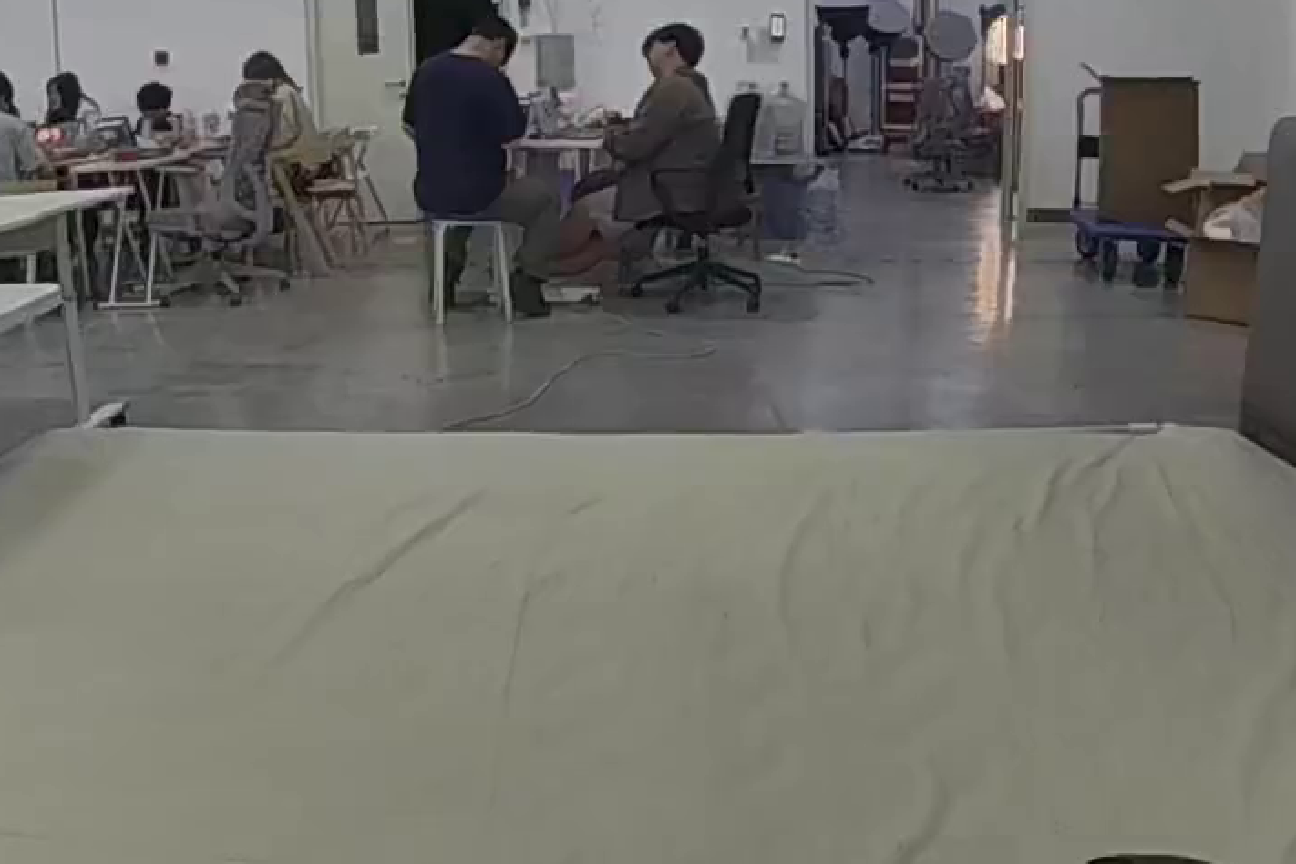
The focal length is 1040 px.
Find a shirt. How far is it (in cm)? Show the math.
Location: (458, 110)
Edges: (456, 49), (476, 212)
Size in pixels = sqrt((476 - 456)**2 + (212 - 49)**2) = 164 px
Real size ~ 68.6 cm
Depth = focal length * real size / size in pixels = 1040 * 68.6 / 164 = 435.0 cm
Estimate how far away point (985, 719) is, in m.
0.804
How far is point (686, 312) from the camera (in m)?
4.556
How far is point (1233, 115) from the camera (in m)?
6.498
